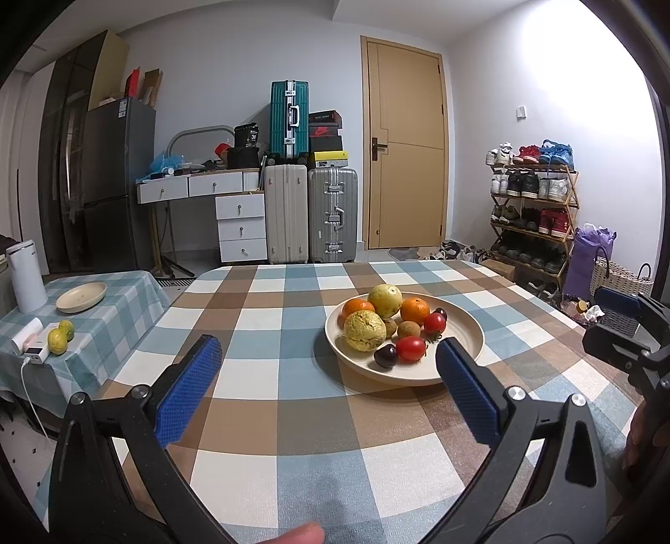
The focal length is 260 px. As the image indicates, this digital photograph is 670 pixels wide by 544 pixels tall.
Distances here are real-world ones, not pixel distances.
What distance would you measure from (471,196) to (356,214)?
1523 millimetres

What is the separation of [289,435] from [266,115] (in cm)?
281.7

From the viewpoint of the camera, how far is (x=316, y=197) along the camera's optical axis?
2.06 m

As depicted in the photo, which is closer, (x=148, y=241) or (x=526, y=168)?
(x=526, y=168)

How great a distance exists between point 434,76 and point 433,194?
164.2cm

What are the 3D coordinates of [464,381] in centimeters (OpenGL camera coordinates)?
(5.2, -4.6, -8.1)

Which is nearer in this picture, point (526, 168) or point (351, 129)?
point (526, 168)

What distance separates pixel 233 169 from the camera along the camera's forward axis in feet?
6.41

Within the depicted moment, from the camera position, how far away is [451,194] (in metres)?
2.95

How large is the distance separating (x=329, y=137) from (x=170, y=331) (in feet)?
7.40

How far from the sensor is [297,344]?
353 millimetres

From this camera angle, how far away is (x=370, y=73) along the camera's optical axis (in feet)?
7.81

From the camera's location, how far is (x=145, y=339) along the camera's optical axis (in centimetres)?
32.5

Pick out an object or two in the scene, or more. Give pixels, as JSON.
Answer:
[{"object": "empty beige plate", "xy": [82, 297]}, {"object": "white kettle", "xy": [26, 276]}]

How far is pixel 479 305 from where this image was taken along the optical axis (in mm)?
451

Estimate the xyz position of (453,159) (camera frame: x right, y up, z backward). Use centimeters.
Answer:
(158.5, 130.5, -282.3)

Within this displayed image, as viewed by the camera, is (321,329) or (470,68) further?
(470,68)

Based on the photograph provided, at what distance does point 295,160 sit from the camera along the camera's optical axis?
7.272ft
